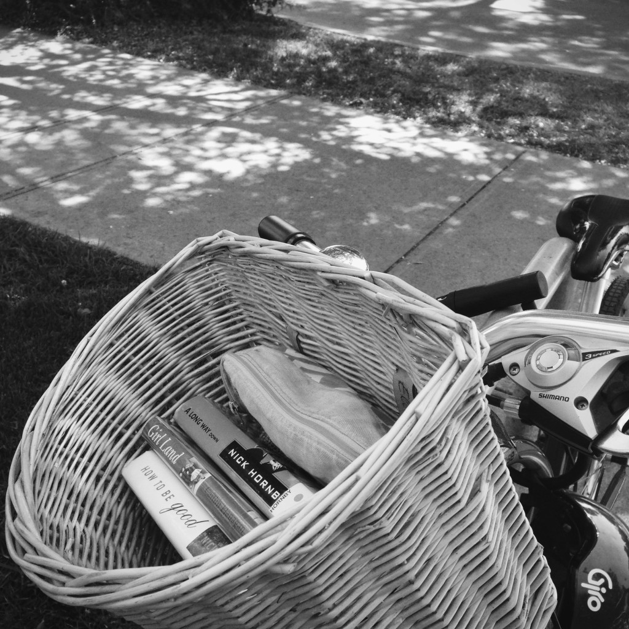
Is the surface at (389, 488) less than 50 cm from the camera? No
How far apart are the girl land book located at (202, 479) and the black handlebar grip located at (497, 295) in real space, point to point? Around 415 mm, point to point.
